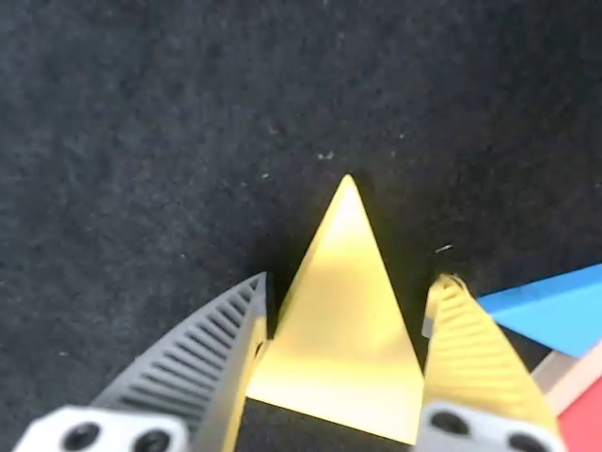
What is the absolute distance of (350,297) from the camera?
0.354 ft

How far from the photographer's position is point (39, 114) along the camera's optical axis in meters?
0.091

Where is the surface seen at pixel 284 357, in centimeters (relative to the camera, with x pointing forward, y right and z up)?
(11.6, -0.2, -3.7)

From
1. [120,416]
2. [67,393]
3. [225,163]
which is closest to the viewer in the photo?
[120,416]

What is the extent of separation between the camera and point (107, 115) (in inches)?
3.60

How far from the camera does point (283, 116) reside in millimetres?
92

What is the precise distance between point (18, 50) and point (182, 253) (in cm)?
5.5

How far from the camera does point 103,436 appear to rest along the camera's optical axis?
69mm

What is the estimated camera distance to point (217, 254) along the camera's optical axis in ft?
0.351

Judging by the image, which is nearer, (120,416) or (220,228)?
(120,416)

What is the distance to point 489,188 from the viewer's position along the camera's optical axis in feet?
0.332

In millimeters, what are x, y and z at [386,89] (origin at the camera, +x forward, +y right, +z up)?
(91, 20, 28)

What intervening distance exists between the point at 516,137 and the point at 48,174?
0.105 meters

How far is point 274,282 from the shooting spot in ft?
0.359

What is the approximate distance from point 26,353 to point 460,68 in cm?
13.2

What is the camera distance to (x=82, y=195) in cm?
9.9

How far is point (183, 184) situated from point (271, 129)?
24 millimetres

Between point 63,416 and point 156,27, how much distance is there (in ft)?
0.239

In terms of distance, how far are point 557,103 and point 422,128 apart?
2.9 centimetres

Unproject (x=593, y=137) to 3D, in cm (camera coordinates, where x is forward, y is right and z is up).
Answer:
(9.6, 6.8, 1.9)

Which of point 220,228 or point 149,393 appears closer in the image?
point 149,393

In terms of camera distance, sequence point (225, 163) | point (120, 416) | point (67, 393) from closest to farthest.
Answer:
point (120, 416) < point (225, 163) < point (67, 393)

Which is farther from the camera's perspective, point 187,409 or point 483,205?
point 483,205
